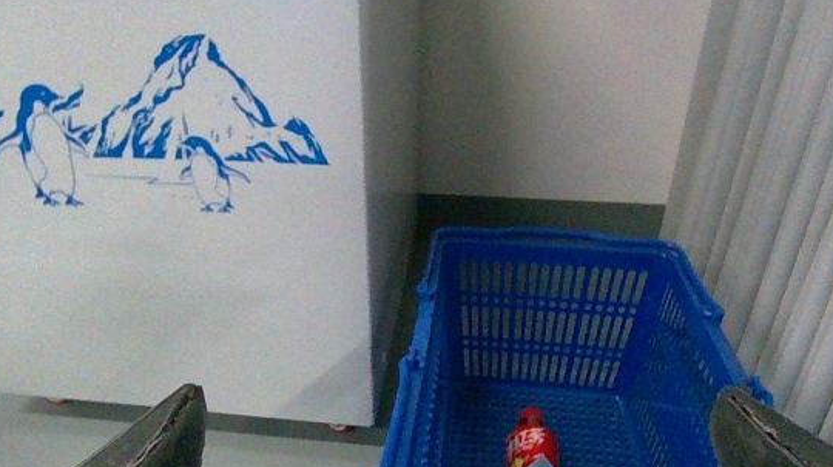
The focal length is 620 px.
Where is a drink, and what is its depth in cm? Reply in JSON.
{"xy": [529, 460], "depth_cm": 70.8}
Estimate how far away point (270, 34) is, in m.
0.534
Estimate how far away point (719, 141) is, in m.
0.877
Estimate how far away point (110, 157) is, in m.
0.605
